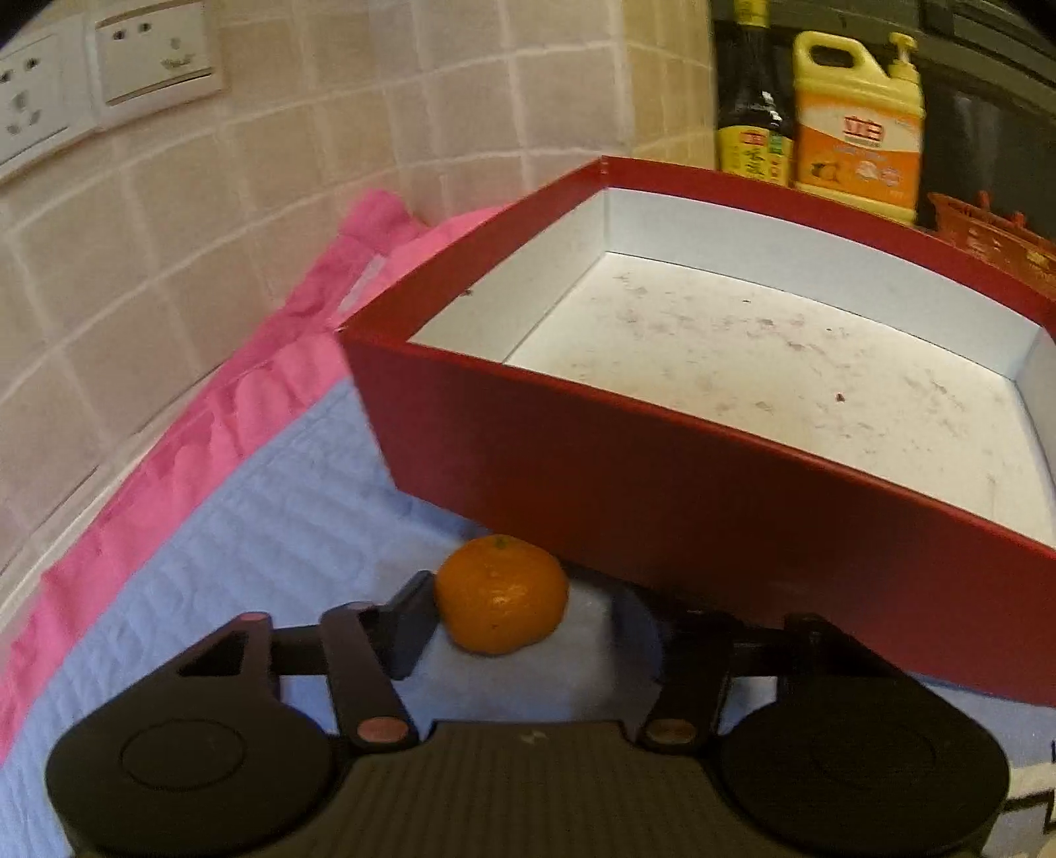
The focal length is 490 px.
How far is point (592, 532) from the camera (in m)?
0.123
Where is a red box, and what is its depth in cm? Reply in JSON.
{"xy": [734, 519], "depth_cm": 9.4}
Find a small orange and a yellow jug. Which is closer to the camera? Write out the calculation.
Small orange: at (500, 588), depth: about 13.2 cm
Yellow jug: at (859, 117), depth: about 31.7 cm
Comparison: 13.2 < 31.7
Closer: small orange
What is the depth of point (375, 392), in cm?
12.8
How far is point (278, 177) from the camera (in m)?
0.252
